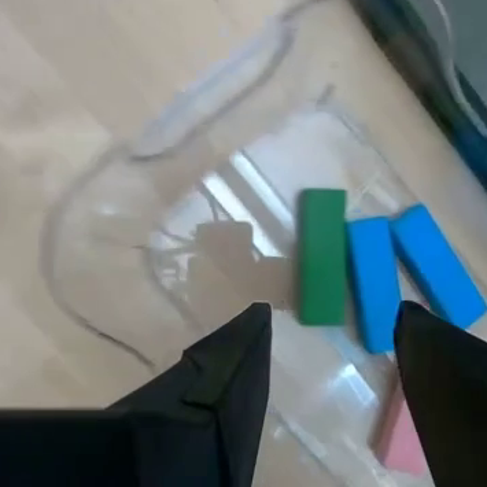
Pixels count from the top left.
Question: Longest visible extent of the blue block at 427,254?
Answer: I make the blue block at 427,254 about 76 mm.

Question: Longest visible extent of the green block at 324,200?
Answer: I make the green block at 324,200 about 73 mm.

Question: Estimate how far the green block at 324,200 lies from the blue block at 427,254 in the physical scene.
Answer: I get 67 mm.

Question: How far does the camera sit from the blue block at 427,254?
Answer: 251 mm, roughly.

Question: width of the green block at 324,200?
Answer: Around 25 mm across.

